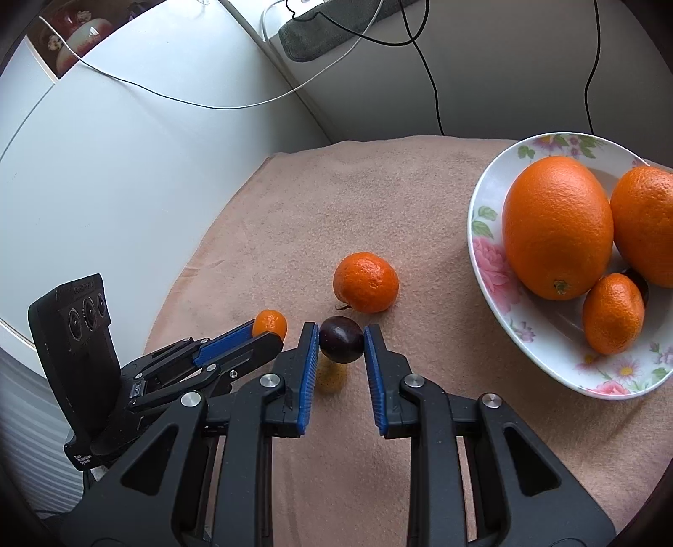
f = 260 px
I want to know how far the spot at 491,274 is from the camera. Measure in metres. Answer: 0.112 metres.
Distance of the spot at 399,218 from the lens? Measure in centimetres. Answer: 19.9 centimetres.
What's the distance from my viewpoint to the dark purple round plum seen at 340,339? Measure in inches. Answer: 4.6 inches.
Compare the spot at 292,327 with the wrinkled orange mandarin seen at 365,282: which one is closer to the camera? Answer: The wrinkled orange mandarin seen at 365,282.
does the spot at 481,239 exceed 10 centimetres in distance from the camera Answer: Yes.
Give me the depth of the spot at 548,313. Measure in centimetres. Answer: 9.7 centimetres.
